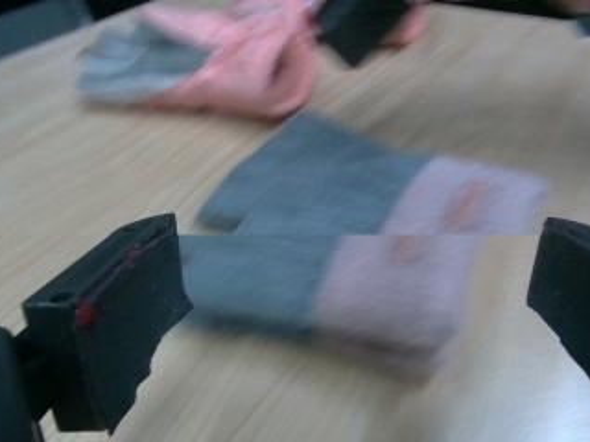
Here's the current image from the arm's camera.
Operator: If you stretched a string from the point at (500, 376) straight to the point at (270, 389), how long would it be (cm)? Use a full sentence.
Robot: The actual distance between the point at (500, 376) and the point at (270, 389) is close to 8.8 centimeters.
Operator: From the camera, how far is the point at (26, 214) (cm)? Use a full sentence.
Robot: The distance from the camera to the point at (26, 214) is 25.2 centimeters.
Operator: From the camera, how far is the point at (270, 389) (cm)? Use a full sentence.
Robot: The camera sees the point at (270, 389) at a depth of 15.5 centimeters.
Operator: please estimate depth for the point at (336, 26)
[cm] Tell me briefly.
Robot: The point at (336, 26) sits 16.1 centimeters from the camera.
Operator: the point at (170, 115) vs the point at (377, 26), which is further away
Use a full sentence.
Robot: Looking at the point at (170, 115) and the point at (377, 26), the one further back is the point at (170, 115).
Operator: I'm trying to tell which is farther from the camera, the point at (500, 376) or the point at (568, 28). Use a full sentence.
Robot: Of the pair the point at (500, 376) and the point at (568, 28), the one farther out is the point at (568, 28).
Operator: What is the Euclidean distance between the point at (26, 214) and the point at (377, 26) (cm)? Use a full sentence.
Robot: From the point at (26, 214) to the point at (377, 26) it is 23.1 centimeters.
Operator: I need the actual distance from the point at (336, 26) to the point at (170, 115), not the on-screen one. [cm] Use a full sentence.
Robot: Going straight from the point at (336, 26) to the point at (170, 115) covers 20.1 centimeters.
